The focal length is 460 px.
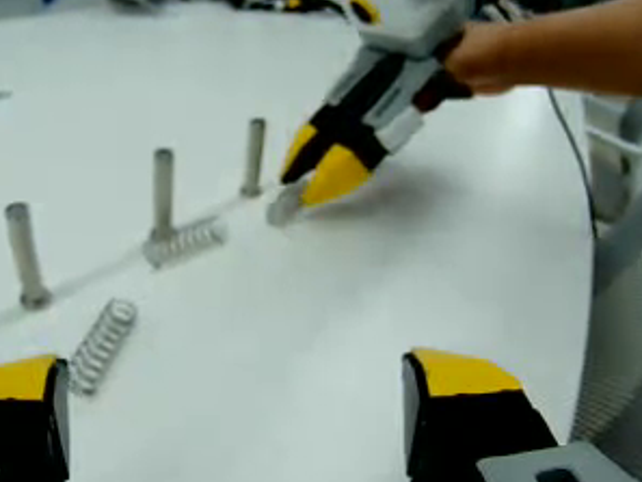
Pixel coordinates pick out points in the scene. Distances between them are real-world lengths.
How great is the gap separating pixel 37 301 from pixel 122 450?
0.098 metres

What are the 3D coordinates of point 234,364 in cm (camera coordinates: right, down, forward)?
(-3.8, 5.8, 20.7)

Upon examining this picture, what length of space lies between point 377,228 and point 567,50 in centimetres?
18.8

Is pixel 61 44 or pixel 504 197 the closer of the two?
pixel 504 197

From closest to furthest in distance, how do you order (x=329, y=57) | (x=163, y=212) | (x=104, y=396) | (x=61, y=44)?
(x=104, y=396) → (x=163, y=212) → (x=61, y=44) → (x=329, y=57)

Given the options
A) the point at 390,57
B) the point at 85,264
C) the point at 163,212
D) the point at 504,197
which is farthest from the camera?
the point at 504,197

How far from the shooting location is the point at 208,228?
28.9cm

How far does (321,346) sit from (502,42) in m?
0.242

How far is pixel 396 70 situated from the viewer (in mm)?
320

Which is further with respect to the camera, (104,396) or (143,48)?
(143,48)

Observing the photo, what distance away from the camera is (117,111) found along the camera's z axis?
421mm

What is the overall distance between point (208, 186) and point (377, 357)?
18.4 centimetres

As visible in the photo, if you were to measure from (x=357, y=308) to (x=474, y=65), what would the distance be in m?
0.184

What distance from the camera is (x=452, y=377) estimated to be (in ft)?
0.332

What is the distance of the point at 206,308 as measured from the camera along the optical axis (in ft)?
0.761

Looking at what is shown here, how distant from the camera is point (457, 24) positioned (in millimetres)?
282

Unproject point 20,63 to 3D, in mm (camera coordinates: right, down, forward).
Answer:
(-425, -241, 514)

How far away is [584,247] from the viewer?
35.4 centimetres

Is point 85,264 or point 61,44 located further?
point 61,44

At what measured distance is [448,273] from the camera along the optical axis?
11.68 inches

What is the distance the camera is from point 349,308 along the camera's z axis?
0.834 feet

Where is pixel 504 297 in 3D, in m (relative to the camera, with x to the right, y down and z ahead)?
(0.121, 0.041, 0.284)

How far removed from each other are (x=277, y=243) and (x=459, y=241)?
13.6 cm
